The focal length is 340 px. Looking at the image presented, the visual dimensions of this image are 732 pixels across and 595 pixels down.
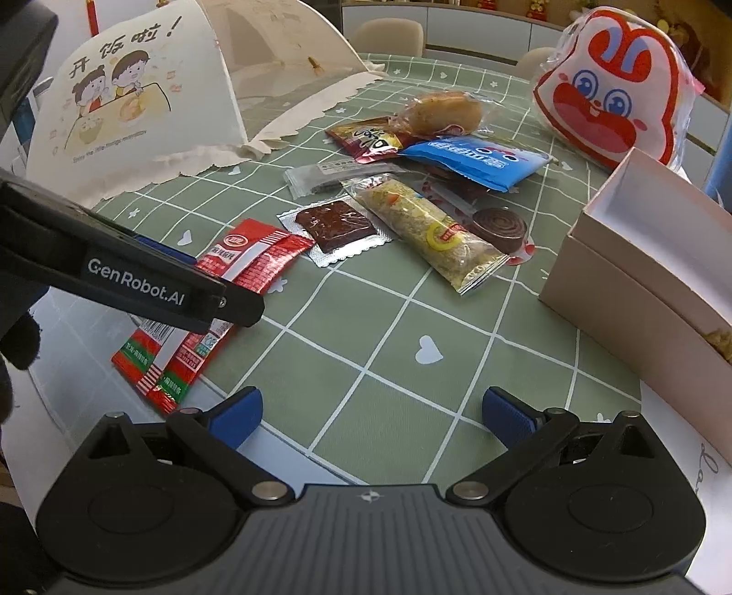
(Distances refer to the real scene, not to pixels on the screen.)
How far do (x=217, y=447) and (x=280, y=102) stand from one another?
21.25 inches

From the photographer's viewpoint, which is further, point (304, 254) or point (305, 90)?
point (305, 90)

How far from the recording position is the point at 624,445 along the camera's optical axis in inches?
2.70

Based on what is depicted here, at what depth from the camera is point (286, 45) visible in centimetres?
48.3

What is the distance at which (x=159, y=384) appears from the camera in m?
0.156

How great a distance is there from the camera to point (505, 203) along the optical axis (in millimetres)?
261

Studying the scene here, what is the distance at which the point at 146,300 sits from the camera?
0.087m

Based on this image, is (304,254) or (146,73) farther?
(146,73)

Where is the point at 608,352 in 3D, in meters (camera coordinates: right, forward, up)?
(0.141, 0.167, -0.026)

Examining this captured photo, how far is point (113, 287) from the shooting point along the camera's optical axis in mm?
75

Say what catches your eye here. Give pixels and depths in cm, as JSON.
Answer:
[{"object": "round chocolate disc", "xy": [499, 224], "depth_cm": 22.1}]

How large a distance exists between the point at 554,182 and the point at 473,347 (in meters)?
0.229

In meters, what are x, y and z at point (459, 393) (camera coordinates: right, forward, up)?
(0.042, 0.157, -0.040)

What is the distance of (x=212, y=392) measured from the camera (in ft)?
0.518

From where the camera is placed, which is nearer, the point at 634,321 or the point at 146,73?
the point at 634,321

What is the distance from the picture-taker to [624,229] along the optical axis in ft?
0.814

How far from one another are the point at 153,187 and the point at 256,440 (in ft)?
1.016

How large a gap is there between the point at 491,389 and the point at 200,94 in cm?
40.6
